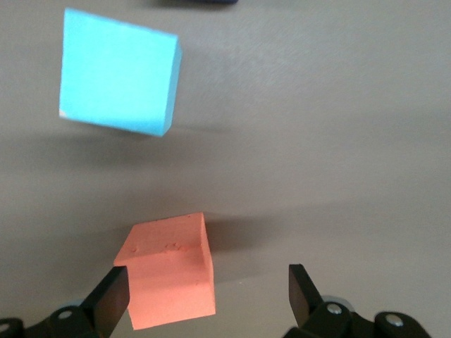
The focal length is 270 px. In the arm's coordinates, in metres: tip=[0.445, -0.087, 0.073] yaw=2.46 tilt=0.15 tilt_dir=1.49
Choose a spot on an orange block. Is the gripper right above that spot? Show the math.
Orange block: pixel (165, 253)
Where the gripper would land: (207, 239)
Error right in the image ~ -0.029 m
Error up in the image ~ -0.003 m
Image right, in the arm's axes = (cos(yaw), sin(yaw)) = (cos(2.46), sin(2.46)) = (-0.777, 0.630)
Image up, in the arm's axes = (-sin(yaw), cos(yaw)) = (-0.630, -0.777)
Move = error right * image right + error up * image up = -0.029 * (-0.777, 0.630) + (-0.003) * (-0.630, -0.777) = (0.024, -0.016) m
Target = tip + move = (0.445, -0.087) + (0.024, -0.016) = (0.469, -0.103) m
Length of the move = sqrt(0.024**2 + (-0.016)**2) = 0.029 m
Lined up (within 0.02 m)? 0.029 >= 0.02, so no
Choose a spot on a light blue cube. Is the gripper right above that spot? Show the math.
Light blue cube: pixel (121, 66)
Where the gripper would land: (207, 239)
Error right in the image ~ -0.046 m
Error up in the image ~ 0.117 m
Image right, in the arm's axes = (cos(yaw), sin(yaw)) = (cos(2.46), sin(2.46)) = (-0.777, 0.630)
Image up, in the arm's axes = (-sin(yaw), cos(yaw)) = (-0.630, -0.777)
Move = error right * image right + error up * image up = -0.046 * (-0.777, 0.630) + 0.117 * (-0.630, -0.777) = (-0.038, -0.120) m
Target = tip + move = (0.445, -0.087) + (-0.038, -0.120) = (0.407, -0.207) m
Length of the move = sqrt((-0.038)**2 + (-0.120)**2) = 0.126 m
Lined up (within 0.02 m)? 0.126 >= 0.02, so no
